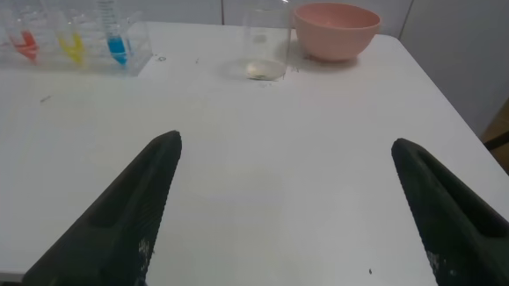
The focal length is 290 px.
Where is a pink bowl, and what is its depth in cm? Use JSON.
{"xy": [344, 34], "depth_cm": 43.9}
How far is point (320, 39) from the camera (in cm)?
45.9
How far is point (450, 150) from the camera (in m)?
0.347
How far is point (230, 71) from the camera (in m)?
0.472
